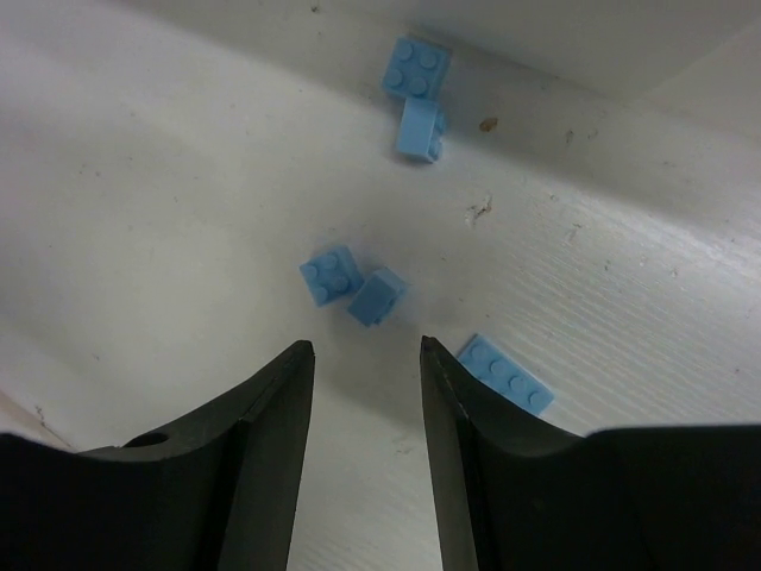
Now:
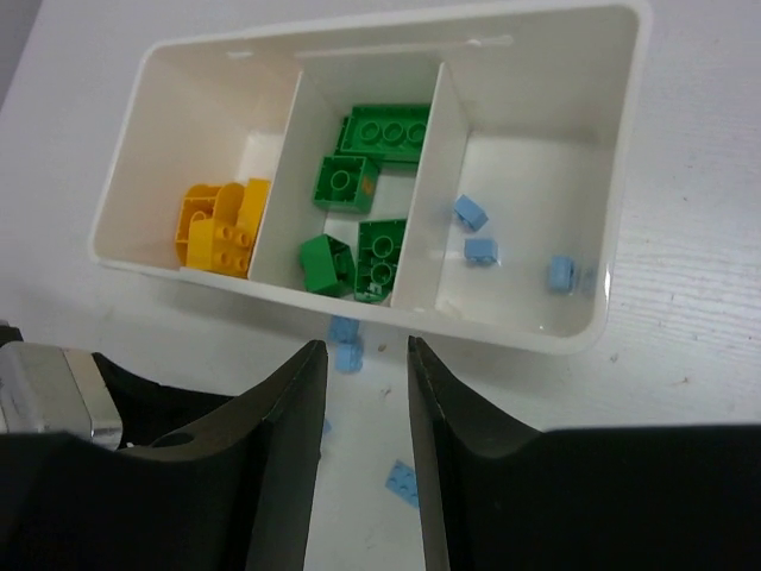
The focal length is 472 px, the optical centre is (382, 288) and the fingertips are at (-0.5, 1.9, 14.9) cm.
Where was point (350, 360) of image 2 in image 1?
[430, 136]
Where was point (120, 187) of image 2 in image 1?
out of view
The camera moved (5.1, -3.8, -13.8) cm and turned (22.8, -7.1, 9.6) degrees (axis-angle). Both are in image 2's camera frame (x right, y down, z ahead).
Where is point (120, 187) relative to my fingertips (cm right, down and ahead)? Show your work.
In image 1: out of view, so can't triangulate
Depth: about 28.2 cm
Right of the camera: about -15.9 cm
Down from the camera: about -6.1 cm
From the fingertips = (right, down, depth) - fingertips = (-15.9, -6.1, 28.2) - (-0.5, 1.9, 14.9) = (-15.4, -8.0, 13.3) cm
If I closed now, would that point be between the fingertips? no
